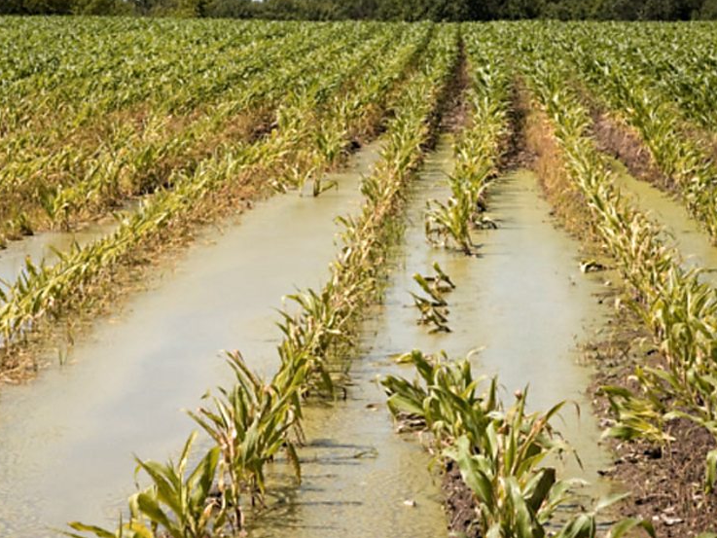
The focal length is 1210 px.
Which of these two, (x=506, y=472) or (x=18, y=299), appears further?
(x=18, y=299)

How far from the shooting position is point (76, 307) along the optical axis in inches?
295

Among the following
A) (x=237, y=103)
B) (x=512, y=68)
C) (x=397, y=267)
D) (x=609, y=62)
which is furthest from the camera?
(x=512, y=68)

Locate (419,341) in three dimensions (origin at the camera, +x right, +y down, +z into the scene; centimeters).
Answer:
(35, 42, 690)

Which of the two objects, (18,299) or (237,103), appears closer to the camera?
(18,299)

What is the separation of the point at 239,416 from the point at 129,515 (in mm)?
557

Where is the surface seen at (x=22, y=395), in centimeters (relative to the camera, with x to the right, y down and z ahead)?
(-165, 62, 597)

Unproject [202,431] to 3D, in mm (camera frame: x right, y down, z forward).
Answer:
(-714, 746, 5572)

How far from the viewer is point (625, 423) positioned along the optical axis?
5.16m

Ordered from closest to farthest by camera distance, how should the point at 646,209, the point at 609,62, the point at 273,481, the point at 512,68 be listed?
the point at 273,481 → the point at 646,209 → the point at 609,62 → the point at 512,68

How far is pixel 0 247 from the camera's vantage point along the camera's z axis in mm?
9377

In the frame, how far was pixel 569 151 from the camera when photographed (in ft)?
39.2

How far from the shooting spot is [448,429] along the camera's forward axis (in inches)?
187

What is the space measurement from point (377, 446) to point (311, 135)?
9.91m

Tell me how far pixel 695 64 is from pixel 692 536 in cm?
1872

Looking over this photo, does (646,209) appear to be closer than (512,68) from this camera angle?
Yes

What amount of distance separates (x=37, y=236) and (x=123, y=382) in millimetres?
4011

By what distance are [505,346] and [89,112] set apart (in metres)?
10.1

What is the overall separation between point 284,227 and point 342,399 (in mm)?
4450

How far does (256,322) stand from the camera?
23.9ft

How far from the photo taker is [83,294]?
25.2 feet

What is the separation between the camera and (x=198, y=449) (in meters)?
5.32

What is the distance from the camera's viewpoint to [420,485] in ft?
16.0
